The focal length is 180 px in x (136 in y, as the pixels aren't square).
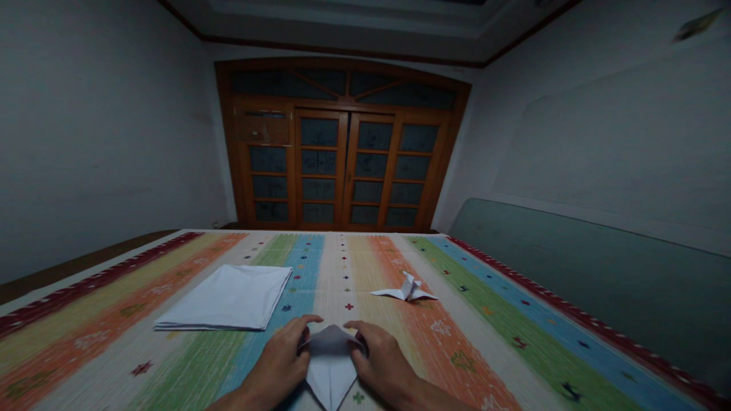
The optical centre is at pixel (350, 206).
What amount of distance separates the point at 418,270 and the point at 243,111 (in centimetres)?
234.9

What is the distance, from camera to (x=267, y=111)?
179.6cm

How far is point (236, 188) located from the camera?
2283 mm

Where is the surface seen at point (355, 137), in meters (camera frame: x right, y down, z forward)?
(0.060, -1.030, 1.992)

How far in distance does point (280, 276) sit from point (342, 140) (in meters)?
1.983

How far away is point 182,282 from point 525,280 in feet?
3.560

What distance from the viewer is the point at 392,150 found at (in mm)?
2055

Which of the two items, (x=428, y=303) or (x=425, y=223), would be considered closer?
(x=428, y=303)

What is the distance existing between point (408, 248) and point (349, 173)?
1594 millimetres

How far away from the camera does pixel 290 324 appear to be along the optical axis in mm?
320

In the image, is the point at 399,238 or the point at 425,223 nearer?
the point at 399,238

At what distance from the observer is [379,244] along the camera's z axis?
31.94 inches

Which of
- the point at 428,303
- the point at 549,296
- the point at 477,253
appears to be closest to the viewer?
the point at 428,303

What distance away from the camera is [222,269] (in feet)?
1.774

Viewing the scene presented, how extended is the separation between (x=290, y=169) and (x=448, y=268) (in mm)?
2091

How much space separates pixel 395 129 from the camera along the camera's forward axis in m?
1.944

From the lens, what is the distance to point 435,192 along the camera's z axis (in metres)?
2.388

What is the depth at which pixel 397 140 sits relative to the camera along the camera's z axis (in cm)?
199.0

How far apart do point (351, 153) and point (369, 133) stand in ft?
1.136

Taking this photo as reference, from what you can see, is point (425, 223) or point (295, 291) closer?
point (295, 291)

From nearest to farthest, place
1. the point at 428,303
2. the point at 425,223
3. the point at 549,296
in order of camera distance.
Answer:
the point at 428,303
the point at 549,296
the point at 425,223

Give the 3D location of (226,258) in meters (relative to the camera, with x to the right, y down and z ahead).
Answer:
(-0.432, 0.241, 0.620)

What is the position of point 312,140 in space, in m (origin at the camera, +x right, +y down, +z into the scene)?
(-0.410, -0.965, 1.959)
